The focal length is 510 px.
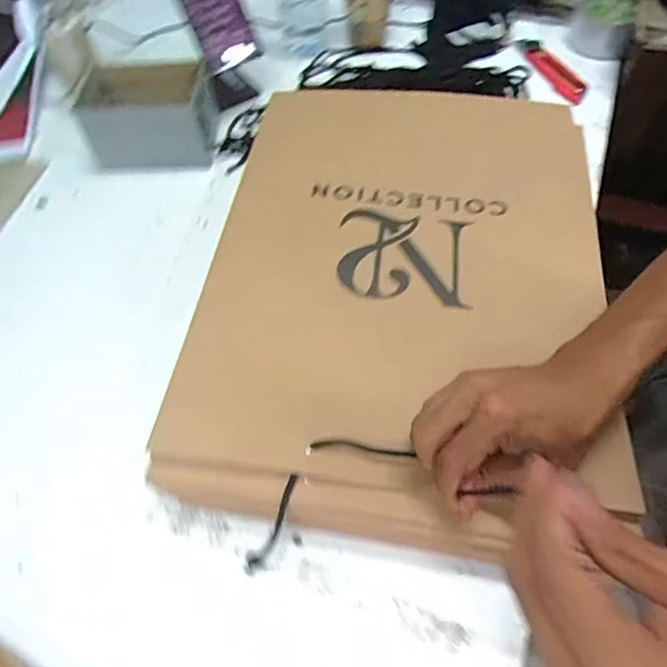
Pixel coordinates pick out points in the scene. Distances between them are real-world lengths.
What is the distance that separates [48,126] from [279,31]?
36.7 cm

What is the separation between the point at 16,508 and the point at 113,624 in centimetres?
14.9

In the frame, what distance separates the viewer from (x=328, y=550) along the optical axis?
0.380 m

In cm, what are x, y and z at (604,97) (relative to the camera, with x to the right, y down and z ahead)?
(35.8, -31.3, 67.8)

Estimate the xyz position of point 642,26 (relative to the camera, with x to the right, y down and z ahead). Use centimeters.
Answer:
(36.9, -36.7, 61.0)

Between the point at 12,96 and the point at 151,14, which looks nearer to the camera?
the point at 12,96

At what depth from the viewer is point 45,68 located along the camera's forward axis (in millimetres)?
727

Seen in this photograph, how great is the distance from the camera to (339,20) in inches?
31.91

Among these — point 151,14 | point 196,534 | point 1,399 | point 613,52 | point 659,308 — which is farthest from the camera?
point 151,14

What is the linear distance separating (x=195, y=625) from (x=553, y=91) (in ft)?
2.452

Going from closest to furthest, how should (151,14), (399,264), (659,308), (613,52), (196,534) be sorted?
(659,308), (196,534), (399,264), (613,52), (151,14)

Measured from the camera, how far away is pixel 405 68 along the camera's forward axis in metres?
0.714

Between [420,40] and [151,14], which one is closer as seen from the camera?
[420,40]

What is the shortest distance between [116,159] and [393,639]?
591mm

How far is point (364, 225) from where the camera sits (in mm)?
475

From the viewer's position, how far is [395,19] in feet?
2.598

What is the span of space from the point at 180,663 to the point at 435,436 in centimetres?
23.1

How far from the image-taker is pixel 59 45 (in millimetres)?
710

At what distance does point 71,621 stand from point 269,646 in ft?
0.468

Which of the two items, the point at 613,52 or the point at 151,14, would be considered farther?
the point at 151,14

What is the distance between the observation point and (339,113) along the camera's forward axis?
0.527 m

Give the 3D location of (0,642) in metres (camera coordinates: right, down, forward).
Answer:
(-0.225, 0.209, 0.345)

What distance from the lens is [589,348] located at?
0.337 metres
